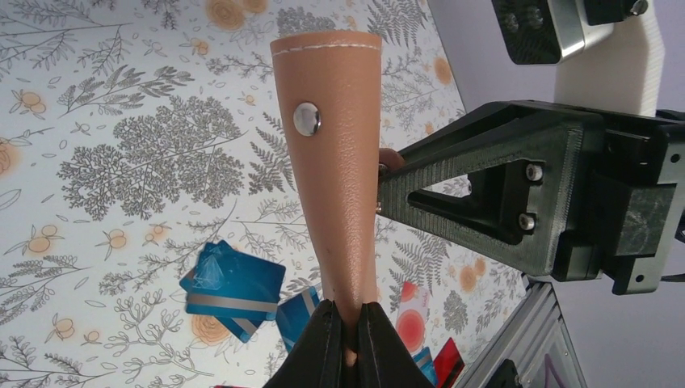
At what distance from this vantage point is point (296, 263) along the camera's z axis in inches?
14.50

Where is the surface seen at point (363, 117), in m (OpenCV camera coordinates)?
(0.004, -0.015, 0.071)

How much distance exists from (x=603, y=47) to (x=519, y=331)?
1.945 ft

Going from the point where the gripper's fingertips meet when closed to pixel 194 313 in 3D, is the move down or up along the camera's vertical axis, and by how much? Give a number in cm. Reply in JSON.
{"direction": "down", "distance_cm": 6.9}

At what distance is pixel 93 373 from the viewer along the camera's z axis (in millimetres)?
255

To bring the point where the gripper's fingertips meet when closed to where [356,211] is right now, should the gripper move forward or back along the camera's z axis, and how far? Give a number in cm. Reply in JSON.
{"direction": "back", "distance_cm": 2.1}

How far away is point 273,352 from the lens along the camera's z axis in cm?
33.9

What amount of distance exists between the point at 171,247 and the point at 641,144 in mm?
315

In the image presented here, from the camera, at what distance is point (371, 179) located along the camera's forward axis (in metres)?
0.08

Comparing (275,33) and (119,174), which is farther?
(275,33)

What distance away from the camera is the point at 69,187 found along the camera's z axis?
0.26 metres

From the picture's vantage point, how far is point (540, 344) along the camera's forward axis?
2.103ft

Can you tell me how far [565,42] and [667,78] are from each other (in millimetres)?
493

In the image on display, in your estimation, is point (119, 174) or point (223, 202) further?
point (223, 202)

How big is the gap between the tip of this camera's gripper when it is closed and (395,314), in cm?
37.1

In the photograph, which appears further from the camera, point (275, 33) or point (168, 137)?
point (275, 33)

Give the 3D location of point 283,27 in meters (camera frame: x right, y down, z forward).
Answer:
(-0.070, -0.191, 0.403)

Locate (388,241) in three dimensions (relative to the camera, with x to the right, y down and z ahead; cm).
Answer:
(5.8, 6.2, 45.3)

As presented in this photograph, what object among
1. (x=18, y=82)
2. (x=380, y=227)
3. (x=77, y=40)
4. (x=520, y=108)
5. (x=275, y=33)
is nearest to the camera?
(x=520, y=108)

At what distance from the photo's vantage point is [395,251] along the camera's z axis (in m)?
0.46

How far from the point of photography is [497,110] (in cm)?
16.4

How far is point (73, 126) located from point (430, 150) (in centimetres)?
27.5

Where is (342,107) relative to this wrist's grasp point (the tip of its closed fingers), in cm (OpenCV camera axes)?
(-0.2, -5.1, -2.7)

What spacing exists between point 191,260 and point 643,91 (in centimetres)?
31.9

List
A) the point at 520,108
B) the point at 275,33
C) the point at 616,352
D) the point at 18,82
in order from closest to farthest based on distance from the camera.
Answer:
the point at 520,108, the point at 18,82, the point at 275,33, the point at 616,352

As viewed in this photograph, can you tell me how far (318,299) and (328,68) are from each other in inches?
13.47

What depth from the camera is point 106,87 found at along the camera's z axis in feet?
0.94
